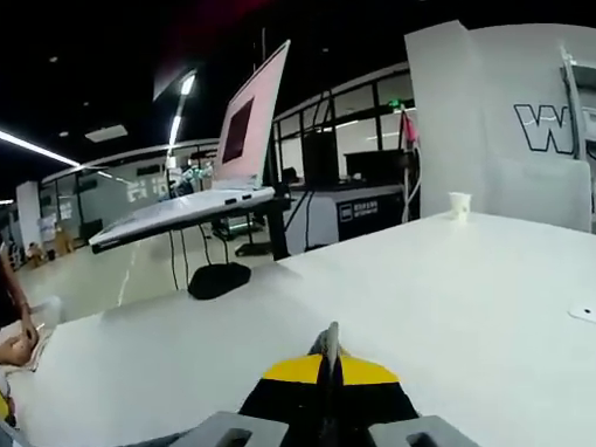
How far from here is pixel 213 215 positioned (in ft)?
1.018

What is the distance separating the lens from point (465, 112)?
5.852 feet

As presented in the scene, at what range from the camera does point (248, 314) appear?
0.271 m

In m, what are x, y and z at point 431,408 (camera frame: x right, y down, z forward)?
(0.084, 0.120, 0.109)

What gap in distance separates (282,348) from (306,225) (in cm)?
203.5

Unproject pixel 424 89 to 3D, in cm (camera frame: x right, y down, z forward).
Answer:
(126.1, -143.3, 204.4)

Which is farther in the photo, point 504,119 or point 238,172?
point 504,119

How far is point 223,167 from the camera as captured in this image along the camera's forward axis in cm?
52.0

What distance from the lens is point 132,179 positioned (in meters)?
4.674

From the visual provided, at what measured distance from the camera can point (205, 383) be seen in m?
0.161

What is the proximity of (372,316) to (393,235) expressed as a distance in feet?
1.110

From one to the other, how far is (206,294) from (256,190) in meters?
0.159

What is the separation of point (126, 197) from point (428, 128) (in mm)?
5799

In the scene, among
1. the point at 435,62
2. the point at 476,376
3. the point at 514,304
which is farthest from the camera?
the point at 435,62

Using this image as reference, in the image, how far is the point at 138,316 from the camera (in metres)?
0.273

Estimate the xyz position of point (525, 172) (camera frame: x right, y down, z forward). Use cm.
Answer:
(81.7, -21.3, 60.0)

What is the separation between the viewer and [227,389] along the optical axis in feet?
0.508

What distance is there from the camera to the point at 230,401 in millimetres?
141

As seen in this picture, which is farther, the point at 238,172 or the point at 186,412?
the point at 238,172

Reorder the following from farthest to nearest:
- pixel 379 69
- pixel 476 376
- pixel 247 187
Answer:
pixel 379 69
pixel 247 187
pixel 476 376

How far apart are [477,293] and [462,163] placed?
2.228m

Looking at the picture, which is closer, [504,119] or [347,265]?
[347,265]

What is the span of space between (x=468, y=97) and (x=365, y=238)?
2.259 meters
